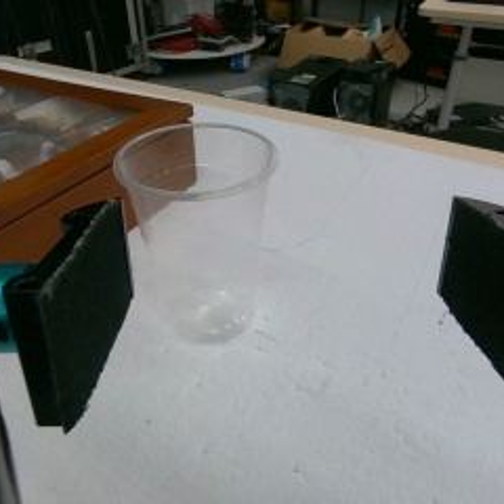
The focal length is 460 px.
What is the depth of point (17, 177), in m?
0.245
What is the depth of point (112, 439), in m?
0.191
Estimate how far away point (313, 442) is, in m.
0.190
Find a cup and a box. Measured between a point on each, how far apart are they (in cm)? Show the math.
Cup: at (192, 169), depth ≈ 23.0 cm
Box: at (328, 38), depth ≈ 242.2 cm
Gap in the image plane ≈ 117.9 cm
Depth gap = 242.2 - 23.0 = 219.2 cm
Straight-line distance = √(gap in the image plane² + depth gap²) = √(117.9² + 219.2²) = 248.9 cm
